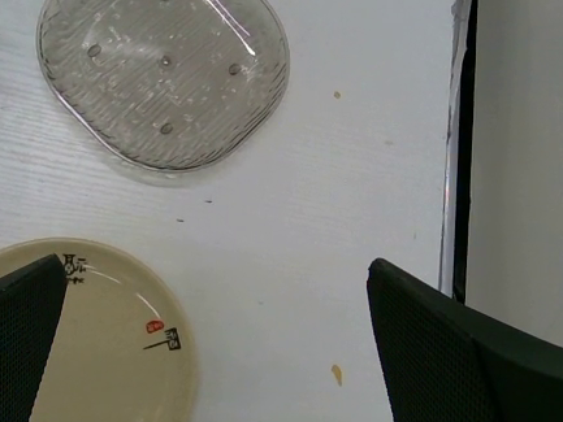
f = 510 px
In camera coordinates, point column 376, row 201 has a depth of 0.369 m.
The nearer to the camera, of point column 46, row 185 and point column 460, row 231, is point column 46, row 185.
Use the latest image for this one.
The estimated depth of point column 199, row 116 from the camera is 0.325 m.
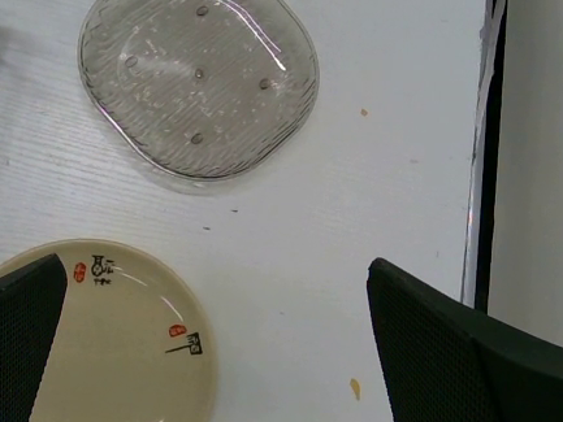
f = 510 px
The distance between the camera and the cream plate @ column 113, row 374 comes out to 0.294 m.
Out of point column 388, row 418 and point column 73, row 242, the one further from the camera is point column 388, row 418.
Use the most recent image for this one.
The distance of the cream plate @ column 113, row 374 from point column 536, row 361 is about 0.266 m.
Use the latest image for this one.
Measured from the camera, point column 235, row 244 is 0.332 m away.
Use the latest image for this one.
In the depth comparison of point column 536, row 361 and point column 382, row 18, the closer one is point column 536, row 361.
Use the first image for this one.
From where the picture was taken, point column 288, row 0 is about 0.363 m away.
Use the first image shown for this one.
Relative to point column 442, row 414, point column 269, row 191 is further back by 0.243 m.
